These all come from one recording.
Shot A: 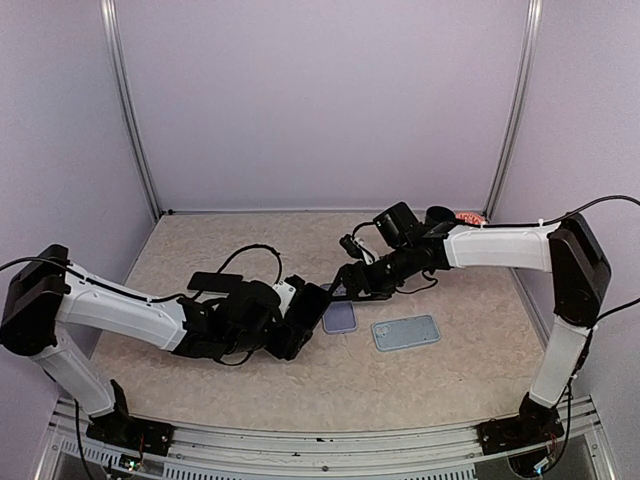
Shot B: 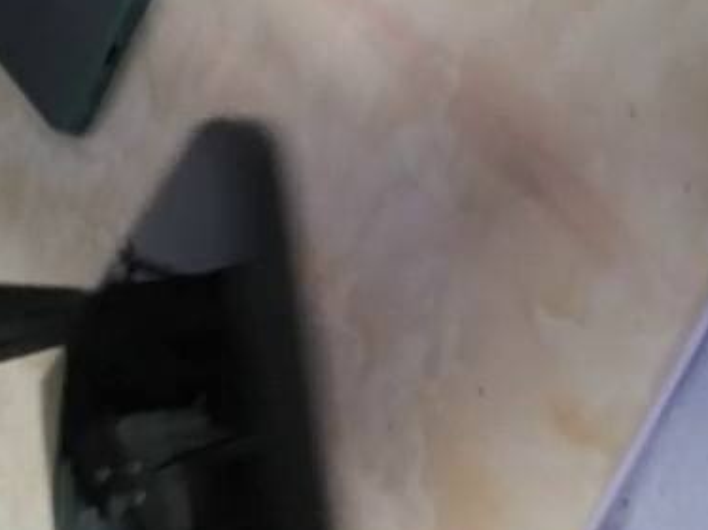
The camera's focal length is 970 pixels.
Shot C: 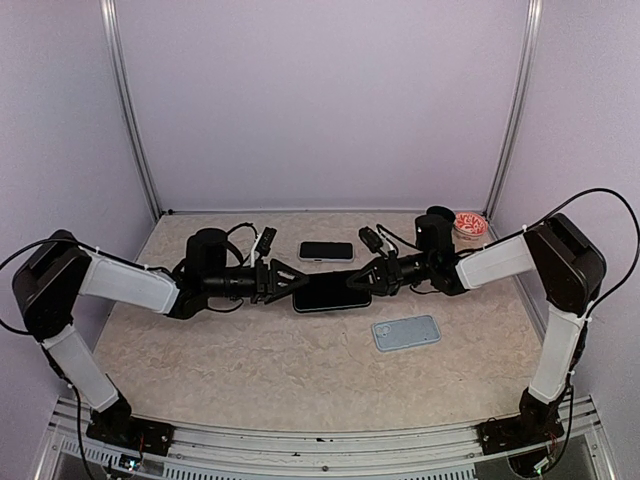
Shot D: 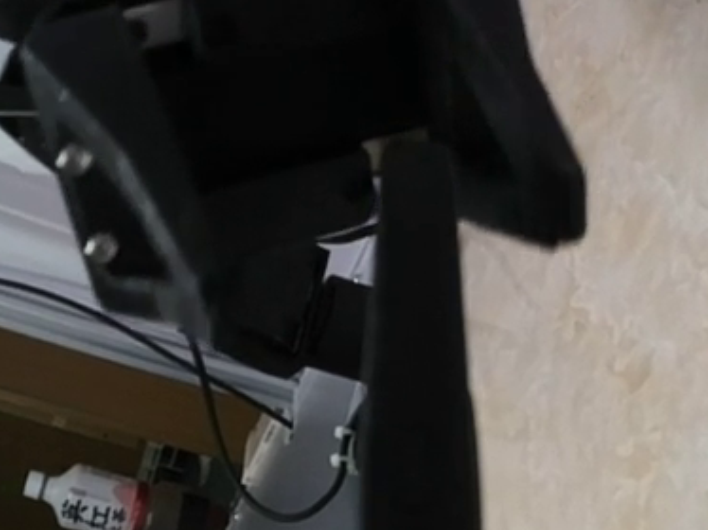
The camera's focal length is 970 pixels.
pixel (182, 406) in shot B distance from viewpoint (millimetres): 125
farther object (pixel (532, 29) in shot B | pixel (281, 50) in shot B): pixel (281, 50) in shot B
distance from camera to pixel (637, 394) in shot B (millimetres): 189
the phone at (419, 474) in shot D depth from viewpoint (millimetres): 90
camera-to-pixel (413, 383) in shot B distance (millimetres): 227
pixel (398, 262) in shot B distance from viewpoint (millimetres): 233
